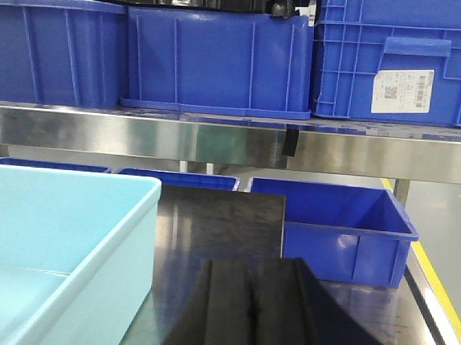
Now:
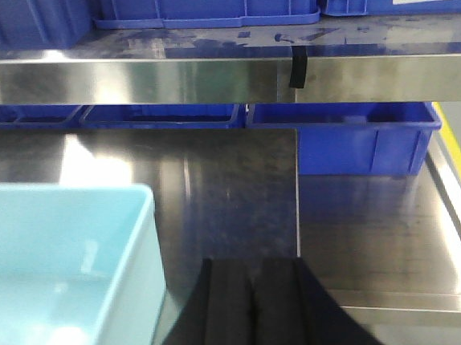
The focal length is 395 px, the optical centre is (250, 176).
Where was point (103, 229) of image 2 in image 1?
[106, 222]
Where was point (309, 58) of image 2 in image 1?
[300, 131]
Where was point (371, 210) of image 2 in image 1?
[353, 316]
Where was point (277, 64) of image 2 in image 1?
[273, 133]
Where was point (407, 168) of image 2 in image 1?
[387, 279]
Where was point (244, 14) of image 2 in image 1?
[248, 107]
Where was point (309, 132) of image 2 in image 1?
[295, 232]
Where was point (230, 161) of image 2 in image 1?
[223, 210]
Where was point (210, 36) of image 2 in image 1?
[218, 118]
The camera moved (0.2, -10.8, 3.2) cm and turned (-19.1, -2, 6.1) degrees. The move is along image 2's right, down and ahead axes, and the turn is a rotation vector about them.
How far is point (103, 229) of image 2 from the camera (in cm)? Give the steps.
Same point in image 1: (106, 222)
Lens distortion: small
Corrected for the turn = (106, 222) rotated by (19.1, 2, -6.1) degrees = (119, 104)
Disparity in y = 104 - 229 = -125 px
Pixels from centre = 104 - 176 = -72 px
Depth = (focal length * move down - pixels from centre * move ahead) / disparity = (395 * (-10.8) - (-72) * 3.2) / (-125) = (-4266 - (-230.4)) / (-125) = -4035.6 / (-125) = 32.3 cm
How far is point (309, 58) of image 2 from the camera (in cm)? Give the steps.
Same point in image 1: (300, 131)
Lens distortion: small
Corrected for the turn = (300, 131) rotated by (19.1, 2, -6.1) degrees = (307, -20)
Disparity in y = -20 - 58 = -78 px
Pixels from centre = -20 - 176 = -196 px
Depth = (focal length * move down - pixels from centre * move ahead) / disparity = (395 * (-10.8) - (-196) * 3.2) / (-78) = (-4266 - (-627.2)) / (-78) = -3638.8 / (-78) = 46.7 cm
